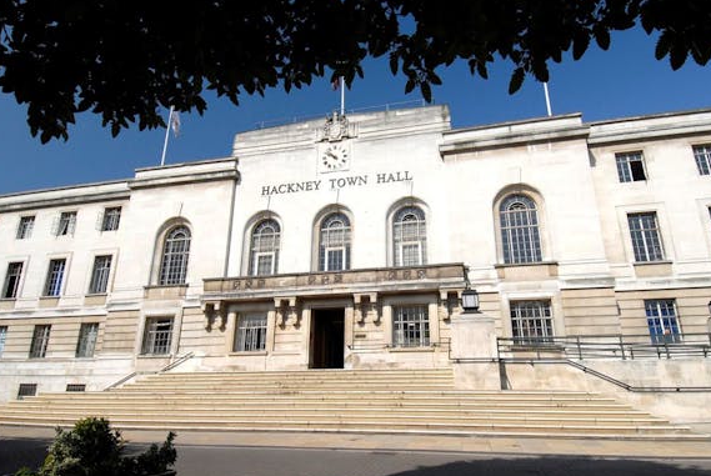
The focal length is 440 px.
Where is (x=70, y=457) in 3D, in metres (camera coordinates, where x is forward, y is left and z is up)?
(3.92, 2.47, -1.91)

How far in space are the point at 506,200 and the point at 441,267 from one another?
5943mm

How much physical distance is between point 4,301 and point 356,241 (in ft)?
81.3

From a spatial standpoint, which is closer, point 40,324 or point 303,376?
point 303,376

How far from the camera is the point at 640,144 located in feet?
77.7

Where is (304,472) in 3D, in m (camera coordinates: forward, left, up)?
(8.56, 0.98, -4.53)

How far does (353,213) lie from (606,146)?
14684mm

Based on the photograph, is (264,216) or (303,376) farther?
(264,216)

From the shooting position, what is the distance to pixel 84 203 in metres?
31.8

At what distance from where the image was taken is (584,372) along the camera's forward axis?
50.3 feet

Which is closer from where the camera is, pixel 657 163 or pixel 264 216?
pixel 657 163

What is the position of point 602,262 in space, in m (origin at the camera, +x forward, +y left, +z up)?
(21.47, -12.19, -1.23)

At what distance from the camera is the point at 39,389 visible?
27.8 meters

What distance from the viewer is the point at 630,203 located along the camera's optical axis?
2290cm

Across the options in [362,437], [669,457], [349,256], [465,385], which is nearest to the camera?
[669,457]

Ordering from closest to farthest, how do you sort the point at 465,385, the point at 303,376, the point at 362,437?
the point at 362,437 → the point at 465,385 → the point at 303,376

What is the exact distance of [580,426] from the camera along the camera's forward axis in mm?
12322

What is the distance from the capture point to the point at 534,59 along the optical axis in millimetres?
4507

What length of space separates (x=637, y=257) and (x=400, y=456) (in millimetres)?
18452

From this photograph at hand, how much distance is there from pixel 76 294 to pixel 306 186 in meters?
16.7

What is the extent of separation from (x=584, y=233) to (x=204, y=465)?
2026cm

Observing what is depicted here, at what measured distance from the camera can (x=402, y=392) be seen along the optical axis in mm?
16114

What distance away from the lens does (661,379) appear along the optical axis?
15.1 metres
